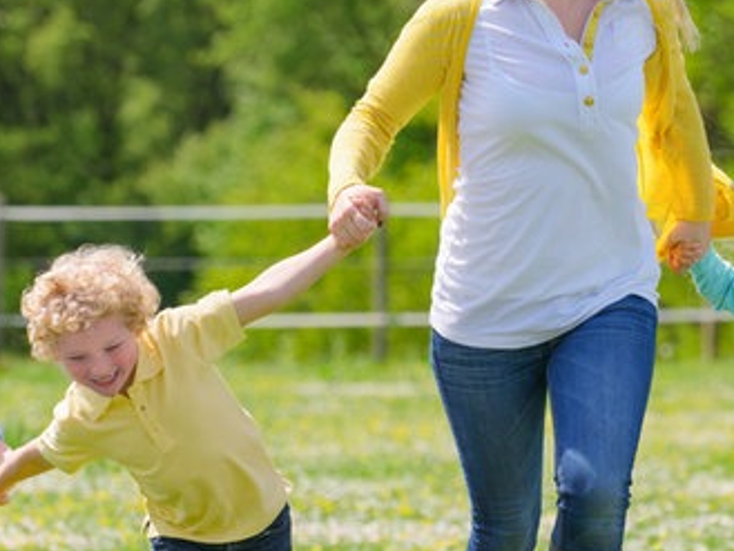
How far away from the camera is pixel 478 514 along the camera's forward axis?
11299 millimetres

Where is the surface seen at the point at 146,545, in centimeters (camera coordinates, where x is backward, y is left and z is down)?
(-1898, 87, 107)

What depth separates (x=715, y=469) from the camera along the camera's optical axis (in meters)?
25.8

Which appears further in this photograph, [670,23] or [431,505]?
[431,505]

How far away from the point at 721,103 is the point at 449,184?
224 feet

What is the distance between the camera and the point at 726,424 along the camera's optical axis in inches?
1220

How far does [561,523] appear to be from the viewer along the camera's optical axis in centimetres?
1094

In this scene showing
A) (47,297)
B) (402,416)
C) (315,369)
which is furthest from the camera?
(315,369)

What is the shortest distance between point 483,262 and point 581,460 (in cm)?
56

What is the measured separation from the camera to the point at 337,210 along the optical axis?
34.5ft

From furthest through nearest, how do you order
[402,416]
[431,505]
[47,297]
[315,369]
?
[315,369], [402,416], [431,505], [47,297]

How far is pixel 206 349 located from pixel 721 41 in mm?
67138

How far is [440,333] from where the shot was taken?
11094 millimetres

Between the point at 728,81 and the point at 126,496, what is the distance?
56.6 metres

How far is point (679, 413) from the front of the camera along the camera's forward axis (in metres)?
32.7

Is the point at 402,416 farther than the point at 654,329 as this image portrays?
Yes

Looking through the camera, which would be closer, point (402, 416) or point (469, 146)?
point (469, 146)

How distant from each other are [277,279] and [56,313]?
527mm

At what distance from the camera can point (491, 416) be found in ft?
36.3

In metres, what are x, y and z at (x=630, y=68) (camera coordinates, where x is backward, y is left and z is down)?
(-11.01, -0.61, -0.48)

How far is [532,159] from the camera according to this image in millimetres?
10860

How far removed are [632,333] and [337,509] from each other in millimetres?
11251

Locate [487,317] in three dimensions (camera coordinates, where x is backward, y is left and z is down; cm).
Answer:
(-1096, -28, 10)
